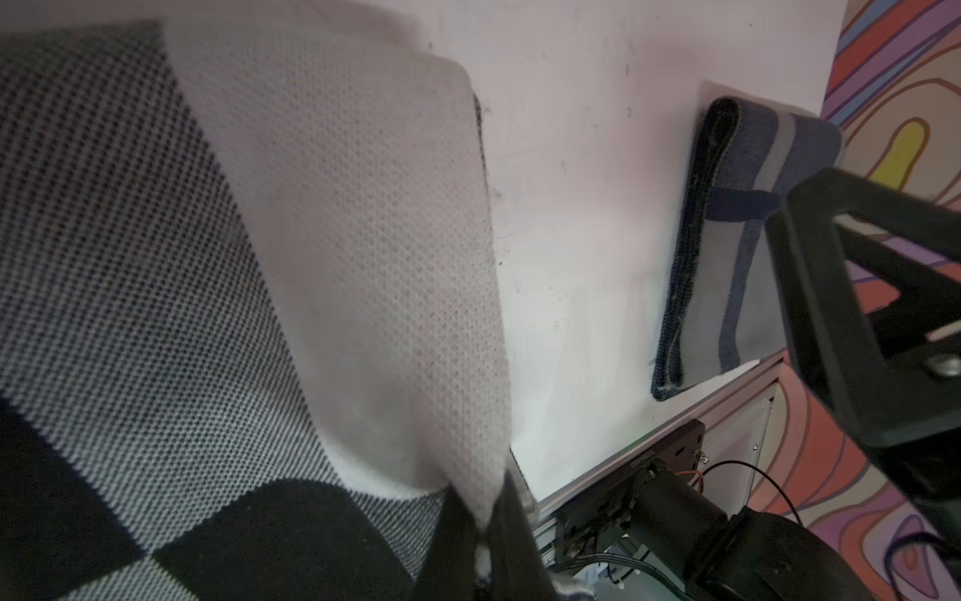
The left/right gap between the gripper fingers and the blue-grey scarf near (748, 250) measures 8.7 inches to the right.
The fingertips would draw even with the blue-grey scarf near (748, 250) after a forward move of 7.9 inches.
